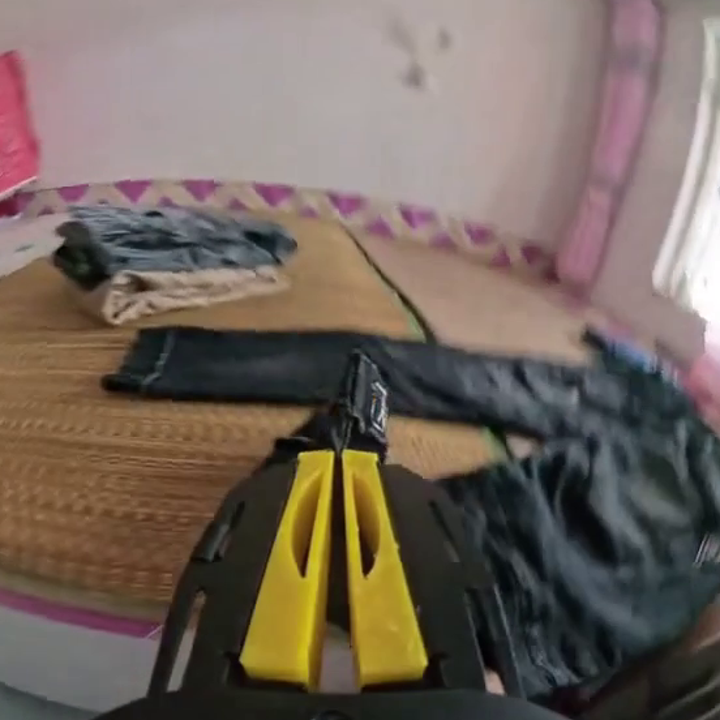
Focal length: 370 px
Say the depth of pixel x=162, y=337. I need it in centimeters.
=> 54.2 cm
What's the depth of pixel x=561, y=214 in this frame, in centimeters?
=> 271.6 cm
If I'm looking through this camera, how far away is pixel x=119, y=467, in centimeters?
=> 31.2 cm
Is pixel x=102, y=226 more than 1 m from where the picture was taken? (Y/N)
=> N
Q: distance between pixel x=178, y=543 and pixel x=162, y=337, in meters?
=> 0.380 m
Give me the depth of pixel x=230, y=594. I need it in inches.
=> 2.5 in
